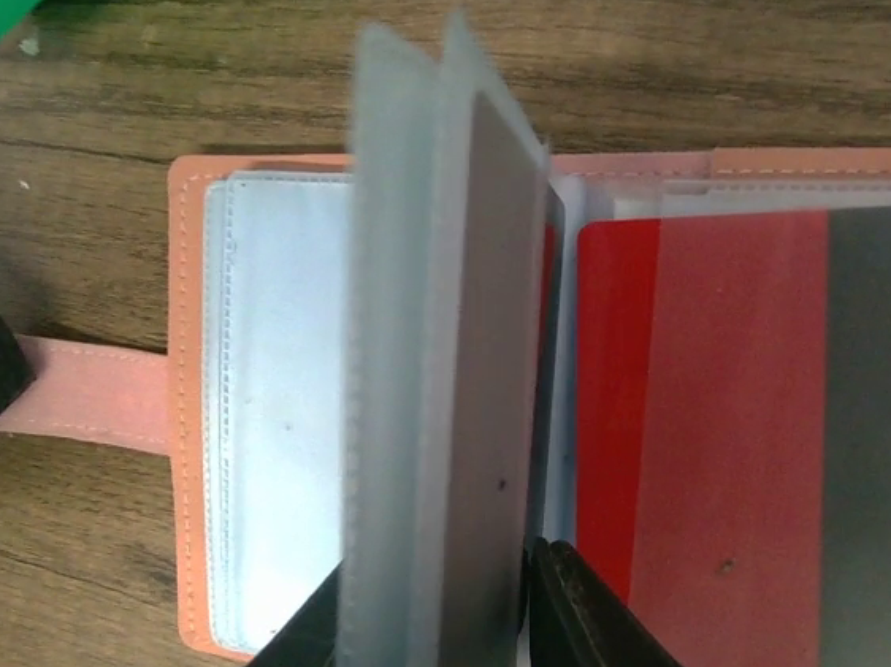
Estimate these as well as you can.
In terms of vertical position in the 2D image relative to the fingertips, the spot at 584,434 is further up.
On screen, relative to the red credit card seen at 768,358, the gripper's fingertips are lower.
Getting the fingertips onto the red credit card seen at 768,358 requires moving 0.044 metres to the right, 0.033 metres up and 0.011 metres forward.
